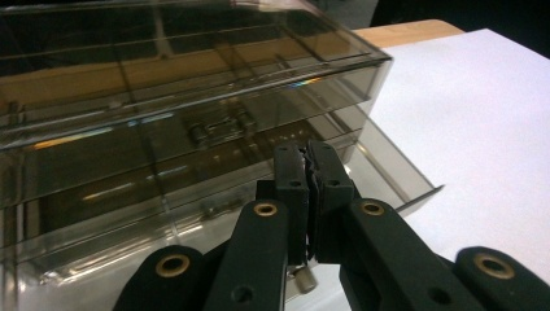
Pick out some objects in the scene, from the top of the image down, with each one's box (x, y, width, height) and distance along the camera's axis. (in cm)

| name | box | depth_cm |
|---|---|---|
| white paper sheet | [287, 30, 263, 280] | 33.3 |
| metal cylinder | [293, 267, 25, 27] | 13.5 |

